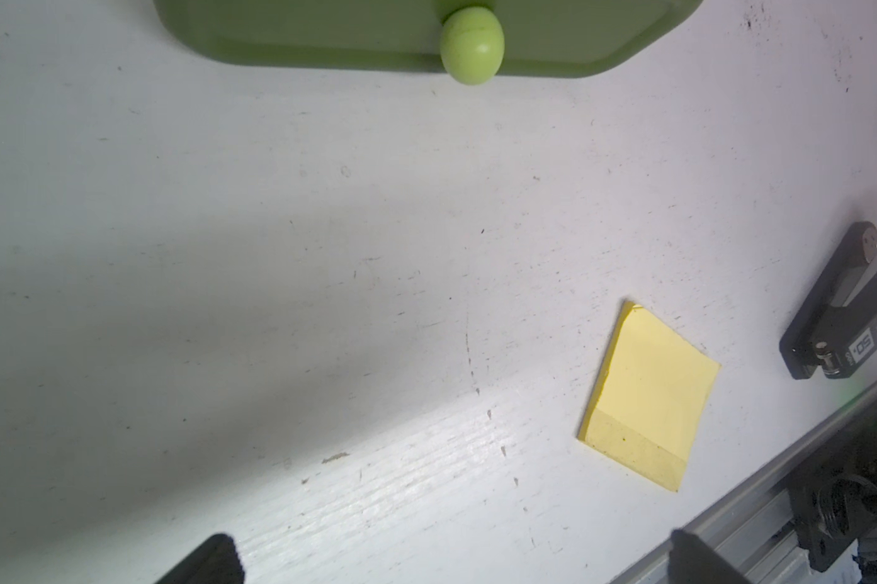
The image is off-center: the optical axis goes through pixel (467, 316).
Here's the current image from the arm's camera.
Relative to the camera, what is the 3D location of the round light-green knob? Give three values in m along the axes x forward, y left, z up. [0.149, -0.003, 0.092]
Could you work out the 3D offset from the gripper's fingertips to the yellow sticky note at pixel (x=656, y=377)? Three numbers please, in m, along the camera axes: x forward, y left, z up. [0.146, -0.109, 0.018]
